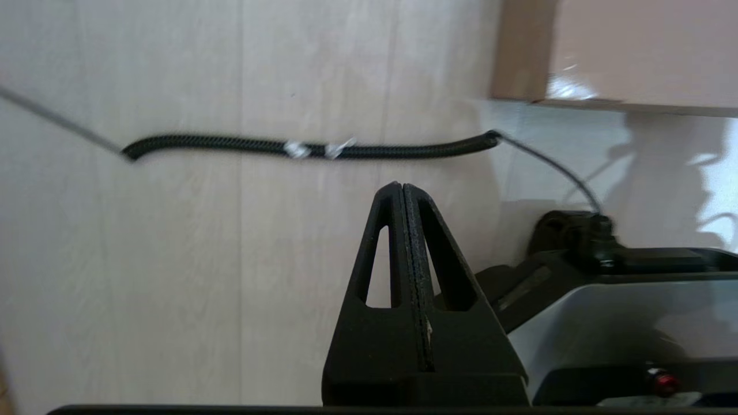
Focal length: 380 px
Q1. What distance is there between the surface at (157, 351) and the shoebox at (622, 51)?
A1. 78.4 cm

Q2. Give me the depth of the shoebox at (622, 51).
A2. 37.2 cm

Q3. I want to know how far the surface at (570, 69) is from the camera.
A3. 37.5 cm

Q4. Depth reading at the surface at (693, 154)?
A4. 58.8 cm

Q5. between the surface at (157, 351) and the surface at (464, 80) which is further from camera
A5. The surface at (157, 351)

Q6. In the actual world, the surface at (183, 234) is how far from the surface at (598, 320)?
A6. 56.5 cm

